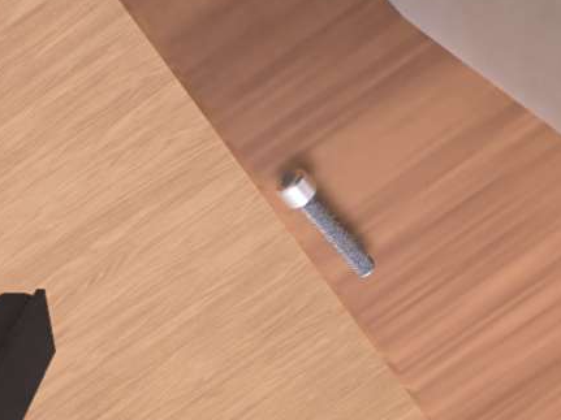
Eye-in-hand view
### Along the viewing direction, how far away is the spot at pixel [54, 174]?
1.082 m

### Which sits closer to the camera, the spot at pixel [345, 380] or the bolt at [323, 219], in this frame?
the bolt at [323, 219]

### What's the depth of the spot at pixel [133, 282] in this frame?
1.173 m

### Which is closer: the spot at pixel [471, 325], the spot at pixel [283, 105]?
the spot at pixel [283, 105]

